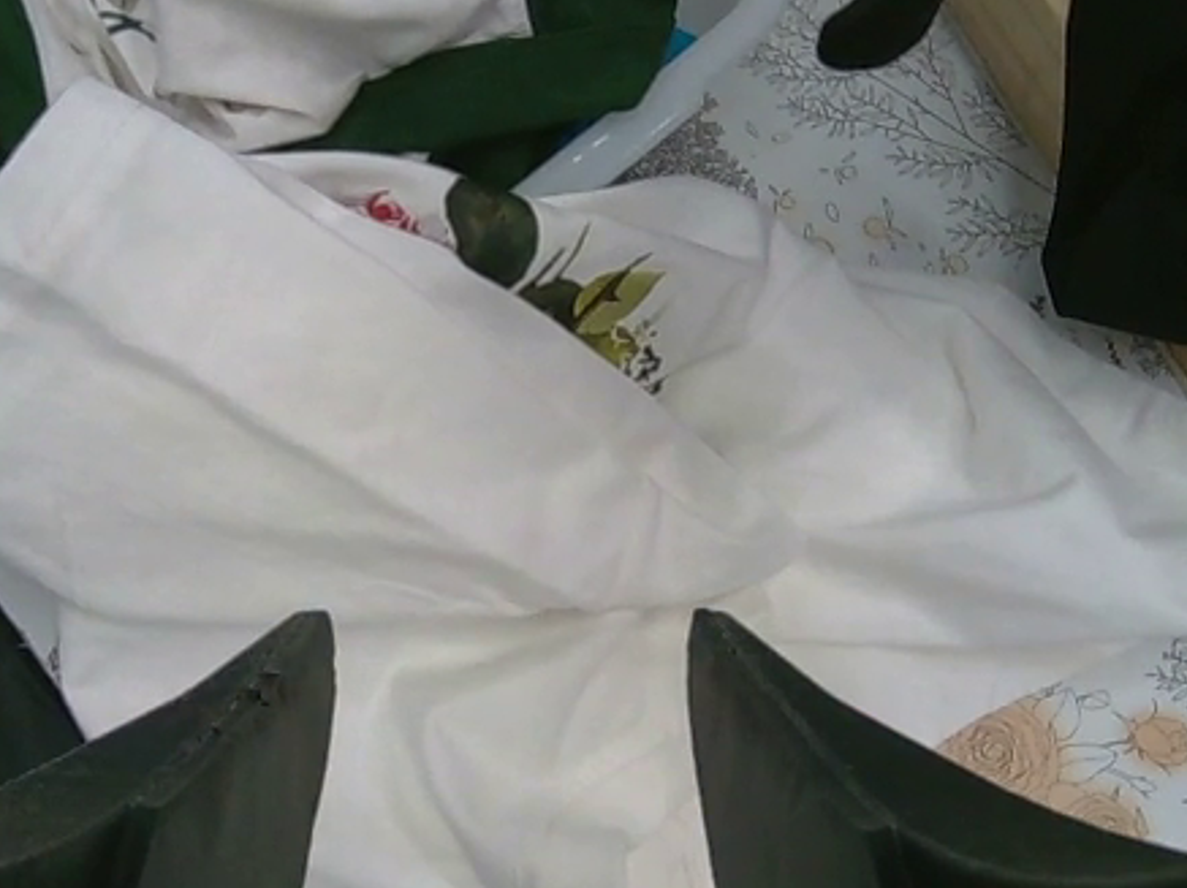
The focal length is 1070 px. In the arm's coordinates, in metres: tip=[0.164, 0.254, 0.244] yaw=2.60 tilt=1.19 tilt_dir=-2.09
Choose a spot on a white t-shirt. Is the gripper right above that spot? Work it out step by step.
White t-shirt: pixel (330, 435)
Spot straight below the gripper: (554, 746)
Gap right in the image ≈ -0.052 m
Gap up in the image ≈ 0.069 m
Image right, in the arm's axes = (cos(yaw), sin(yaw)) = (cos(2.60), sin(2.60)) = (-0.857, 0.516)
Image up, in the arm's axes = (-sin(yaw), cos(yaw)) = (-0.516, -0.857)
Move = gap right · image right + gap up · image up = -0.052 · (-0.857, 0.516) + 0.069 · (-0.516, -0.857) = (0.009, -0.086) m
Target = tip + move = (0.164, 0.254) + (0.009, -0.086) = (0.173, 0.168) m
Distance to move = √(0.009² + (-0.086)²) = 0.086 m
Lined up (within 0.02 m)? 0.086 ≥ 0.02, so no
